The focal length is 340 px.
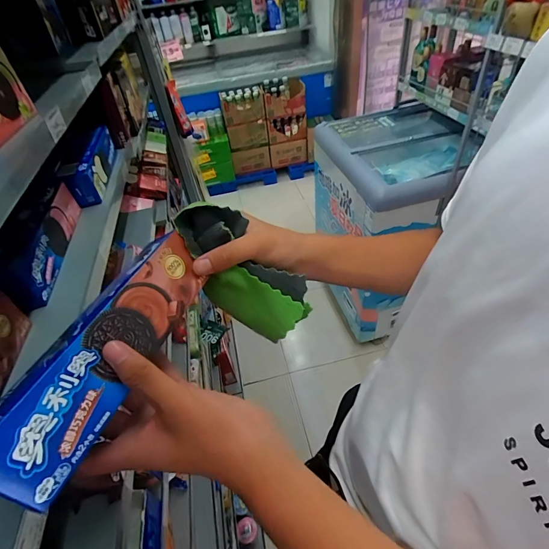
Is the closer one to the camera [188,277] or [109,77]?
[188,277]

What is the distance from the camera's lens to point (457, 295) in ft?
0.801

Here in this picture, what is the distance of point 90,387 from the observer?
0.229 metres

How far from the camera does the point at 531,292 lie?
0.186 meters

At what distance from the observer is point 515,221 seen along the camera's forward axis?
20.8 centimetres

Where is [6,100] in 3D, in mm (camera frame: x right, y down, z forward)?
(-299, -194, 377)

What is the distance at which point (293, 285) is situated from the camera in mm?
340

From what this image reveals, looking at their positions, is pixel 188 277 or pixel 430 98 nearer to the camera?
pixel 188 277

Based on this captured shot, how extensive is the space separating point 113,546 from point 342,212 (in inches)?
51.21

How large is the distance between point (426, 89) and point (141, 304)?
143.1 cm

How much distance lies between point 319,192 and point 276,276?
4.895ft

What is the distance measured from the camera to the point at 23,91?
0.409 meters

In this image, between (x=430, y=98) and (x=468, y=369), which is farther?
(x=430, y=98)

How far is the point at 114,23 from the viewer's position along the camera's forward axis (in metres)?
0.819

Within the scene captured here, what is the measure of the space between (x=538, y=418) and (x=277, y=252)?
9.21 inches

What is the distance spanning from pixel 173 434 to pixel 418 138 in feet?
4.849

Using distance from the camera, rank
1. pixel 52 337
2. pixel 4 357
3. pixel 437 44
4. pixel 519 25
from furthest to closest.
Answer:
pixel 437 44, pixel 519 25, pixel 52 337, pixel 4 357

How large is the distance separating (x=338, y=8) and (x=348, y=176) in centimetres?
170.7

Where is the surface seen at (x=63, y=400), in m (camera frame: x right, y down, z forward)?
(-0.134, 0.080, 0.216)

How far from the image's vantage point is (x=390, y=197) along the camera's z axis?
1125 mm

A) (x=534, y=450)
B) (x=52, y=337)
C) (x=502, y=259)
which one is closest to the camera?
(x=534, y=450)

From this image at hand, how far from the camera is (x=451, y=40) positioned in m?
1.257

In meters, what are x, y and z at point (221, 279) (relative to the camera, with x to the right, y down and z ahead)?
(-0.051, 0.005, 0.329)
